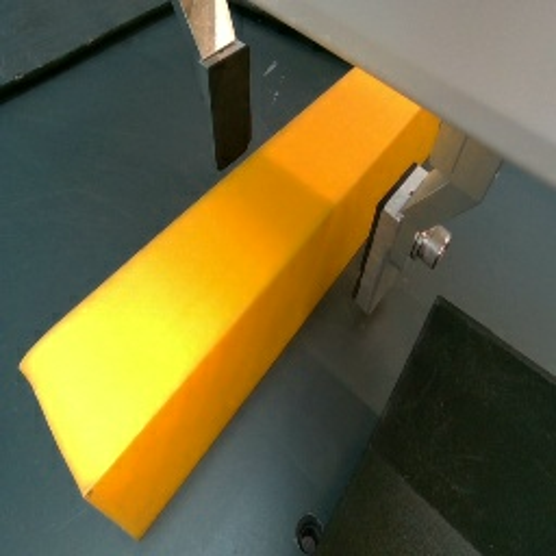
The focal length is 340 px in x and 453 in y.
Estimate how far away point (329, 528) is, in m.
0.094
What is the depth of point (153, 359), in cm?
8.7
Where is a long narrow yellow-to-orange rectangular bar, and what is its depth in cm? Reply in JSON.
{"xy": [144, 374], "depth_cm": 8.5}
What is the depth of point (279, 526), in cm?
10.1
